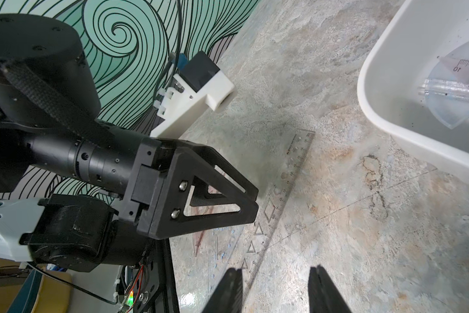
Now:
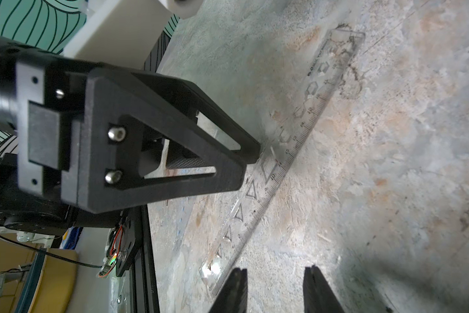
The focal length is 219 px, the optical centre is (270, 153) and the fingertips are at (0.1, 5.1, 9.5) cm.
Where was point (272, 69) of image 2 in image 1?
[310, 166]
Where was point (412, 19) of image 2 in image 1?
[426, 177]
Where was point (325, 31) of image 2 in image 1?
[358, 154]
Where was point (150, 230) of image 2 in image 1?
[174, 276]
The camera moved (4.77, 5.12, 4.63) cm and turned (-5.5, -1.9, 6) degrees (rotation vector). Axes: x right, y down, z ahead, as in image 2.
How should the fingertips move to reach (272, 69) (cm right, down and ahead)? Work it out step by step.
In image 1: (310, 166)
Lens distortion: small, but non-square pixels can throw off triangulation
Estimated depth ≈ 17.9 cm
Right of the camera ≈ 0.1 cm
Down from the camera ≈ -6.4 cm
From the fingertips = (right, down, depth) - fingertips = (0.1, -6.4, 17.9) - (0.1, 5.1, 9.5) = (0.0, -11.5, 8.4) cm
If I closed now, would that point be between the fingertips? no
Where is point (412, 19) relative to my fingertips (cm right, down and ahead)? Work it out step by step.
In image 1: (426, 177)
Lens distortion: small, but non-square pixels can throw off triangulation
Estimated depth ≈ 10.8 cm
Right of the camera ≈ 7.0 cm
Down from the camera ≈ -6.2 cm
From the fingertips = (right, down, depth) - fingertips = (7.0, -6.2, 10.8) - (0.1, 5.1, 9.5) = (6.9, -11.3, 1.3) cm
If I closed now, would that point be between the fingertips? no
